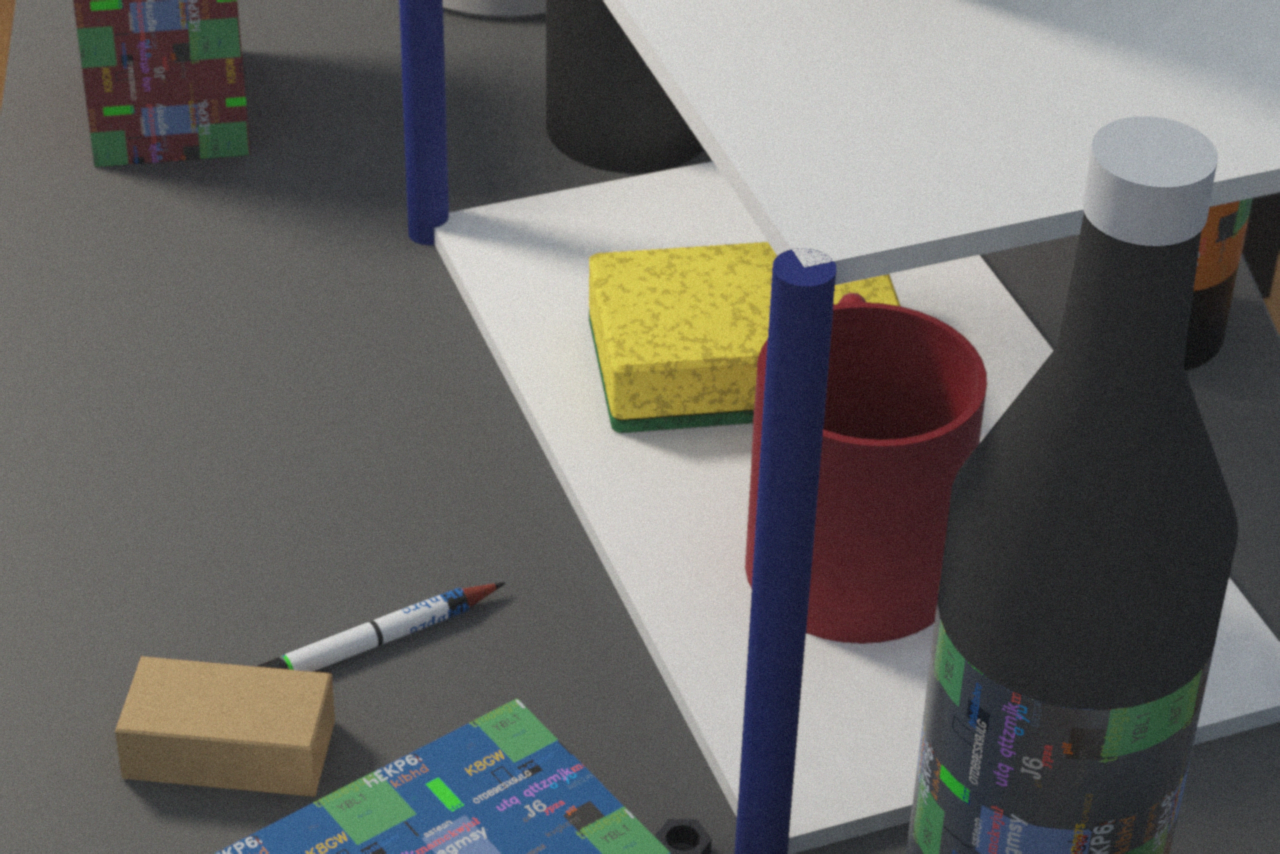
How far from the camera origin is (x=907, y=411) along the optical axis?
3.179ft

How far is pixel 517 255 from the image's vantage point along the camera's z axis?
3.655 feet

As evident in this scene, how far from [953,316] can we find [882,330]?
14.4 cm

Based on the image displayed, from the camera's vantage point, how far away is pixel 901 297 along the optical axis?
3.602 ft

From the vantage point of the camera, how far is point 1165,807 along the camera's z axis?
2.517 ft

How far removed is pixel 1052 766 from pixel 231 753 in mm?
284

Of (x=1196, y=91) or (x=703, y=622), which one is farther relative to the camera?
(x=703, y=622)

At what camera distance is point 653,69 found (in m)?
0.815

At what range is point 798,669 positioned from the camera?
817mm

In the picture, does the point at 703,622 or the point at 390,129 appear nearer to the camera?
the point at 703,622

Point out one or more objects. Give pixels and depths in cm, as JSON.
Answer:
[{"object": "box", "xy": [226, 726], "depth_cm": 88.9}, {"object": "mug", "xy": [883, 480], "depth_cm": 89.9}]

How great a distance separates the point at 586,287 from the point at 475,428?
89 millimetres

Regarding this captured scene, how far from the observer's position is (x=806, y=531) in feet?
2.561

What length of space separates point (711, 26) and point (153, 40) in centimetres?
38.6

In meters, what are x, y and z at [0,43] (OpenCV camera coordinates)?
(-0.623, -0.373, 2.687)

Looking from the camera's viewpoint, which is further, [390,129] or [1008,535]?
[390,129]

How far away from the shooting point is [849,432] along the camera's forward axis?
0.981 m

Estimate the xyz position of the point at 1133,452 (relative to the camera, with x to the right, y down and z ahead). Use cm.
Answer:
(12.4, 0.6, 69.1)
